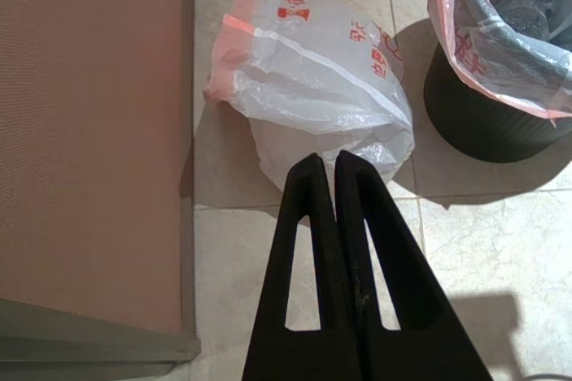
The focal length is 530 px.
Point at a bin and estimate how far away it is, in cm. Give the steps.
Location: (486, 122)
Opposite edges: (424, 84), (544, 149)
Size in pixels = sqrt((544 - 424)**2 + (149 - 84)**2) = 136 px
Physical size ~ 17.4 cm
Distance = focal length * physical size / size in pixels = 530 * 17.4 / 136 = 67.8 cm
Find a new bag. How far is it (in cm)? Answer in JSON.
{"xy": [316, 74], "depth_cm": 48.7}
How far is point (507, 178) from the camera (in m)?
0.723
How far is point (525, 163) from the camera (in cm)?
73.0
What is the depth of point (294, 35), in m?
0.501
